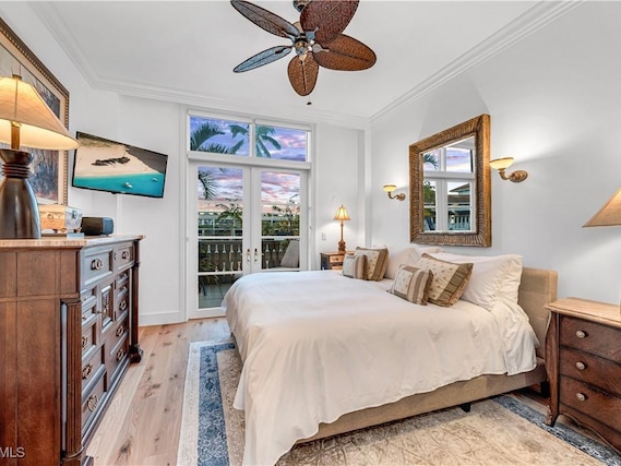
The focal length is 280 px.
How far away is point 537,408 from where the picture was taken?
201cm

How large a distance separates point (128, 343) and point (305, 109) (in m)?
3.49

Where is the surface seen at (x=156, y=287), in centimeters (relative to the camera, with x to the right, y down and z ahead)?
(-198, 70, 354)

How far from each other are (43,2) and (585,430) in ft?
15.3

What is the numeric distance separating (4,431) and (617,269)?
3.35 m

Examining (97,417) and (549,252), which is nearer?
(97,417)

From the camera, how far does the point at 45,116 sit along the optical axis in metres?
1.20

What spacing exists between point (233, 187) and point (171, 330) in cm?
205

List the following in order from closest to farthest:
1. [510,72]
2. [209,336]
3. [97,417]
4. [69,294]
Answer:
[69,294]
[97,417]
[510,72]
[209,336]

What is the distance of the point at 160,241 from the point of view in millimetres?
3566

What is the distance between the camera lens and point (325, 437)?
1.57 meters

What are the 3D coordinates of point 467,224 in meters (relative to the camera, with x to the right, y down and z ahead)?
(1.56, -0.09, 2.90)

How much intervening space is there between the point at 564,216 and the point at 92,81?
15.2 ft

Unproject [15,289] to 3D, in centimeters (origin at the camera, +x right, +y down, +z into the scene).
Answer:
(-119, 23, 109)

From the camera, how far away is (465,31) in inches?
97.7

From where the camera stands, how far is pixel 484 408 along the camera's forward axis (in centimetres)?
200

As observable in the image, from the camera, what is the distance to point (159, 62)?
2.82 m

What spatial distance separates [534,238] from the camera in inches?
93.0

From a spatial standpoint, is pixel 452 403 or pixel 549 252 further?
pixel 549 252

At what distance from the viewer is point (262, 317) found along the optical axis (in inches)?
66.1

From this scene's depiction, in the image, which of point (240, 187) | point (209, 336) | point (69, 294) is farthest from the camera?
point (240, 187)

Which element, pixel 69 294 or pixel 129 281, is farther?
pixel 129 281

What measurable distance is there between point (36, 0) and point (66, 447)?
9.40ft
